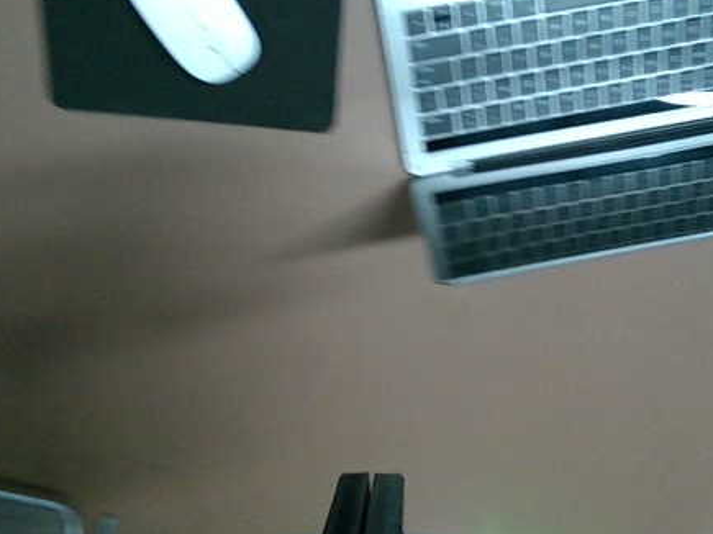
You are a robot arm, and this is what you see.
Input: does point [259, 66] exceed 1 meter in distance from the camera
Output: no
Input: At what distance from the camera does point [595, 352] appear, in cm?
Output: 55.9
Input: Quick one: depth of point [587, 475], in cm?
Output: 61.3
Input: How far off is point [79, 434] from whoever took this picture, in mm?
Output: 593
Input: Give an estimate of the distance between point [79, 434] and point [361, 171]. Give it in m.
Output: 0.353
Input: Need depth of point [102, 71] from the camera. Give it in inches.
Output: 18.6
